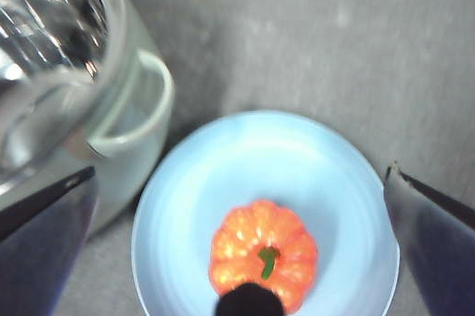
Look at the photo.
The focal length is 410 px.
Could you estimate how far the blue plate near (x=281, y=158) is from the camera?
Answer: 35.2 cm
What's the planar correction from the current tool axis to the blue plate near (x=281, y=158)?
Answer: 3.4 cm to the right, 10.3 cm down
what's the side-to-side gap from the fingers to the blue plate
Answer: 3.4 cm to the right
